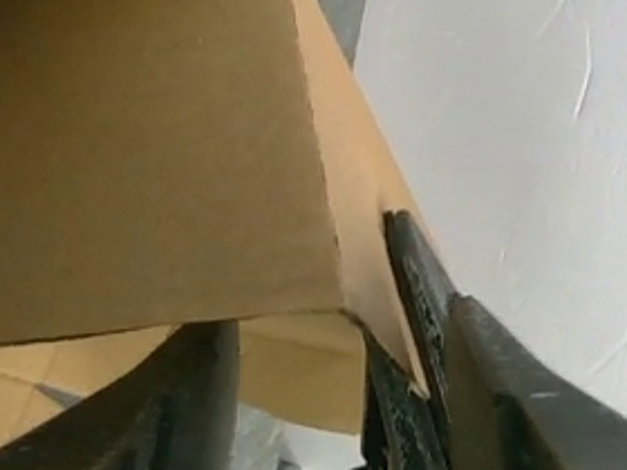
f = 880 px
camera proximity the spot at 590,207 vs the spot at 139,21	the spot at 139,21
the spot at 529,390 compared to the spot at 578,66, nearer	the spot at 529,390
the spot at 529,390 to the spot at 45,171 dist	65 mm
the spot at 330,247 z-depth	111 mm
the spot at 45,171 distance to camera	111 mm
